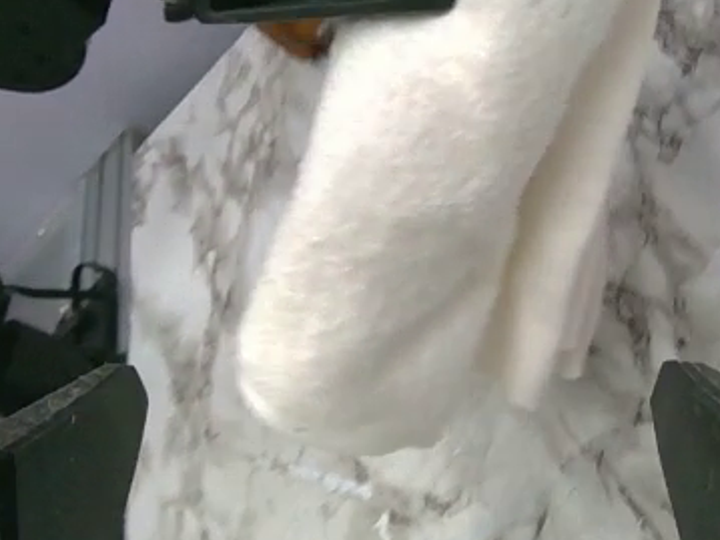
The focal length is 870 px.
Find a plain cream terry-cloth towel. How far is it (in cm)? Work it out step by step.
Pixel: (430, 286)
Opposite edges: (318, 112), (612, 176)
Size in the image = √((612 - 318)² + (176 - 112)²) = 301 px
Physical size ≈ 7.6 cm
Distance = focal length × physical size / size in the image = 870 × 7.6 / 301 = 22.0 cm
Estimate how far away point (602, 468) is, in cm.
29.2
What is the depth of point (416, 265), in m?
0.217
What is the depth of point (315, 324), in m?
0.221
